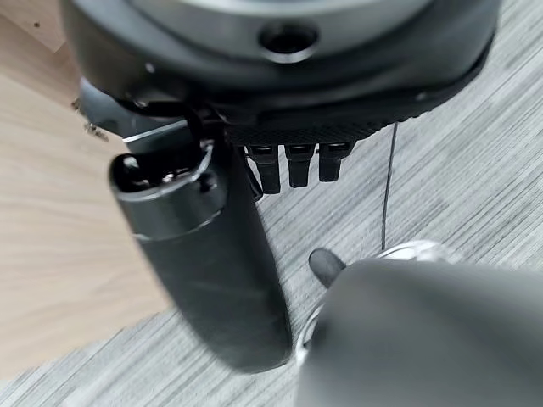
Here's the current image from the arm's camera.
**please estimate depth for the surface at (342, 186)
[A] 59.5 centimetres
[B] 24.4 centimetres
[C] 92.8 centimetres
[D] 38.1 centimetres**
[A]

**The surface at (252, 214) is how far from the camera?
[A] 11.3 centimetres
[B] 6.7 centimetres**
[B]

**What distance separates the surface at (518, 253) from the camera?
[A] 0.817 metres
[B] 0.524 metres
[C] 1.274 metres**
[B]

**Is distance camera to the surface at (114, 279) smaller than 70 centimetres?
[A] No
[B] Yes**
[B]

